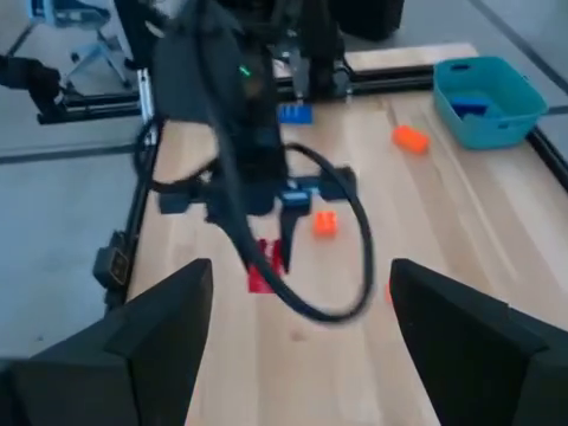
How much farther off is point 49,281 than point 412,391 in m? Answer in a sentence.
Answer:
With point 412,391 set to zero depth, point 49,281 sits at 1.17 m.
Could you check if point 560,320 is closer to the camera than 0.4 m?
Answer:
nope
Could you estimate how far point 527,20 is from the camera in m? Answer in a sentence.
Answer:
The range from the camera to point 527,20 is 2.70 m.
